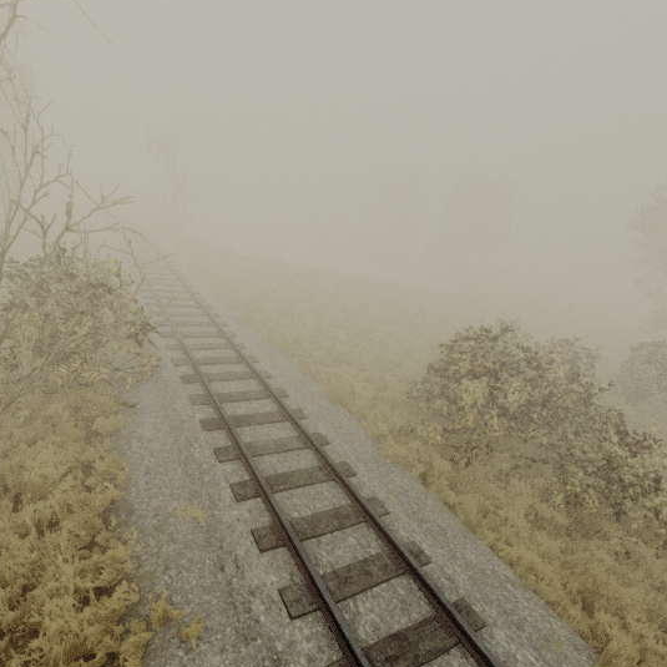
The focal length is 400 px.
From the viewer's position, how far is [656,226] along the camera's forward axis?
23.7 meters

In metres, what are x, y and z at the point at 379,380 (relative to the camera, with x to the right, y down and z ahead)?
(1.52, 1.58, 13.72)

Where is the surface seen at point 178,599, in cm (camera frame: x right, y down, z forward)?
(-201, 342, 513)

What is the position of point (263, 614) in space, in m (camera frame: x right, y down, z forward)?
(-0.90, 3.54, 5.11)

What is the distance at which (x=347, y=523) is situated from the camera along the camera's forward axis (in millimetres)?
6784

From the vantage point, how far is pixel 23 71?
19.2 metres

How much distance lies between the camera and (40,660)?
4.44 meters

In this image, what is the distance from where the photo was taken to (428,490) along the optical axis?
8.58 m

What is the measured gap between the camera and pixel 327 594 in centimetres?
530

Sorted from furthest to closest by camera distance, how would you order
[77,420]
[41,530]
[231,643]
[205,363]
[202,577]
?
[205,363] → [77,420] → [41,530] → [202,577] → [231,643]

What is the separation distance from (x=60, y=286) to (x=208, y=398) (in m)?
4.01

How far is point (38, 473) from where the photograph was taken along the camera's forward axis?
6327 millimetres

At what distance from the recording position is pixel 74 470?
6.94 metres

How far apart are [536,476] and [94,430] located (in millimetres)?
10440

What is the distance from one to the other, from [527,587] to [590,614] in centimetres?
124

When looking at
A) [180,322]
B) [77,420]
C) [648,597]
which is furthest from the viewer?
[180,322]

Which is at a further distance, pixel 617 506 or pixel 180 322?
pixel 180 322

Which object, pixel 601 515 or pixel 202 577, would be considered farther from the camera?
pixel 601 515

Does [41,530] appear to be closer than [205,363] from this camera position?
Yes
